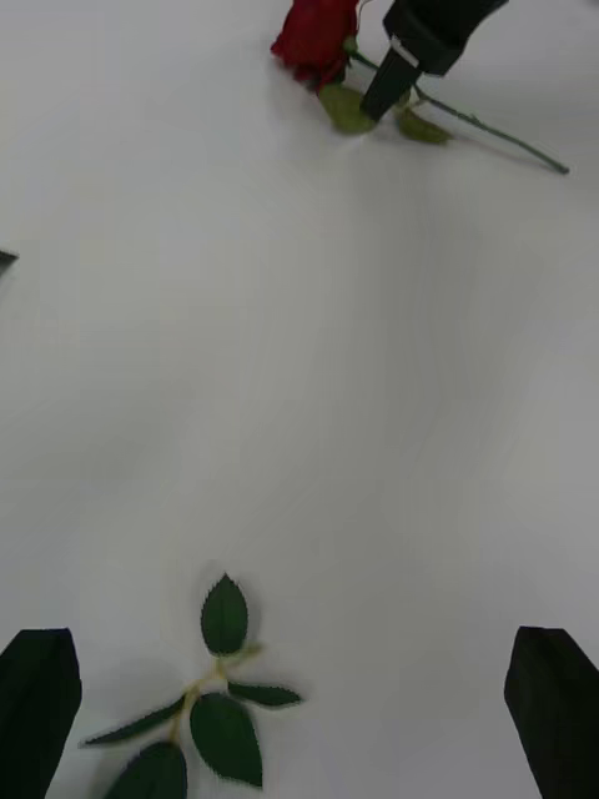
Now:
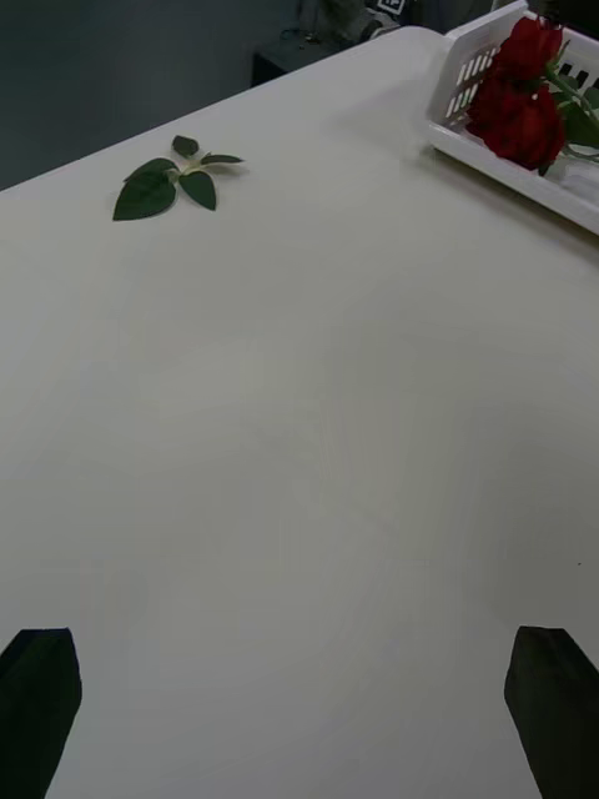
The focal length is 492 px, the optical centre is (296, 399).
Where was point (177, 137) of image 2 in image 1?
out of view
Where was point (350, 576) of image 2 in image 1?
[429, 247]
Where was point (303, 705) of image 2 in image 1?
[410, 318]
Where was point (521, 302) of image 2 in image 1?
[546, 52]
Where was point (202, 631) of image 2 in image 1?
[337, 277]
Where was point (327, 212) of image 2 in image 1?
out of view
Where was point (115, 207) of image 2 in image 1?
out of view
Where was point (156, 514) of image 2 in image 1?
[288, 208]
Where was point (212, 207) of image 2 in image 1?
out of view
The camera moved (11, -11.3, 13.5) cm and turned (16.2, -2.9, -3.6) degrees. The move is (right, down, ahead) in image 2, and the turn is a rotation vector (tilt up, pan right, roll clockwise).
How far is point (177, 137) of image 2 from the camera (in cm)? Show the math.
In image 1: out of view, so can't triangulate
Estimated depth ≈ 54.3 cm
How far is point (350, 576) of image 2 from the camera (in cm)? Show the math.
In image 1: (429, 247)
Lens distortion: small
Without the rotation = (429, 247) rotated by (-16.2, 2.9, 3.6) degrees = (455, 399)
Shift in y = 399 - 576 = -177 px
Pixels from centre = 399 - 399 = 0 px
Depth = (focal length · move down - pixels from centre · move ahead) / shift = (492 · (-11.3) - 0 · 13.5) / (-177) = (-5559.6 - 0) / (-177) = -5559.6 / (-177) = 31.4 cm
